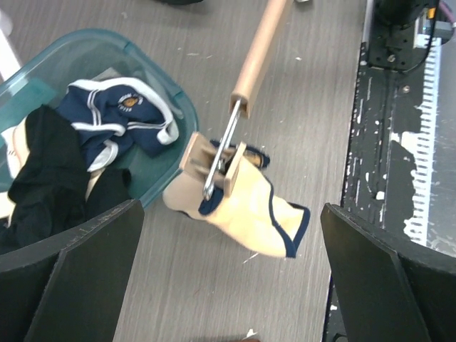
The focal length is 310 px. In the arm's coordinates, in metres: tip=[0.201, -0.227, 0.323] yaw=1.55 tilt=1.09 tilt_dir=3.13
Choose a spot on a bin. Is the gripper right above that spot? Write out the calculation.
Bin: pixel (93, 53)
Where the gripper would land: (231, 216)
Gap right in the image ≈ -0.203 m
Gap up in the image ≈ 0.250 m
Image right, in the arm's axes = (cos(yaw), sin(yaw)) = (cos(1.55), sin(1.55)) = (0.021, 1.000)
Image up, in the arm's axes = (-sin(yaw), cos(yaw)) = (-1.000, 0.021)
Move = gap right × image right + gap up × image up = -0.203 × (0.021, 1.000) + 0.250 × (-1.000, 0.021) = (-0.254, -0.198) m
New position = tip + move = (0.201, -0.227) + (-0.254, -0.198) = (-0.053, -0.425) m
Length of the move = √((-0.254)² + (-0.198)²) = 0.322 m
Lined up (within 0.02 m)? 0.322 ≥ 0.02, so no
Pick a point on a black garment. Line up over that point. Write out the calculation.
Black garment: pixel (47, 192)
Where the gripper would land: (231, 216)
Gap right in the image ≈ -0.213 m
Gap up in the image ≈ 0.040 m
Image right, in the arm's axes = (cos(yaw), sin(yaw)) = (cos(1.55), sin(1.55)) = (0.021, 1.000)
Image up, in the arm's axes = (-sin(yaw), cos(yaw)) = (-1.000, 0.021)
Move = gap right × image right + gap up × image up = -0.213 × (0.021, 1.000) + 0.040 × (-1.000, 0.021) = (-0.044, -0.212) m
New position = tip + move = (0.201, -0.227) + (-0.044, -0.212) = (0.157, -0.439) m
Length of the move = √((-0.044)² + (-0.212)²) = 0.217 m
Lined up before moving (within 0.02 m)? 0.217 ≥ 0.02, so no
